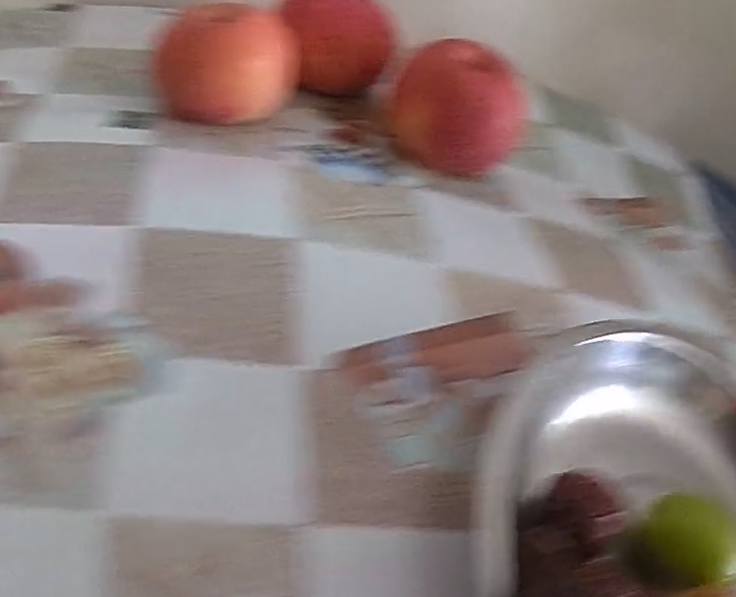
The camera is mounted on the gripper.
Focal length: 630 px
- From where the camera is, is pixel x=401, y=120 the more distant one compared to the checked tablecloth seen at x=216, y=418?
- Yes
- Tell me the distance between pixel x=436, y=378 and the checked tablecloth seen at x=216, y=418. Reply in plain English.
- About 9.2 centimetres apart.
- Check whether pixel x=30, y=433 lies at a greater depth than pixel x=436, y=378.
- No
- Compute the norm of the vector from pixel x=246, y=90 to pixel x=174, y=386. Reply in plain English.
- Roughly 16.8 centimetres in a straight line.
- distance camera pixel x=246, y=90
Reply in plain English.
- Depth: 30.7 centimetres.
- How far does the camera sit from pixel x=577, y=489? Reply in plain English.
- The depth is 21.4 centimetres.
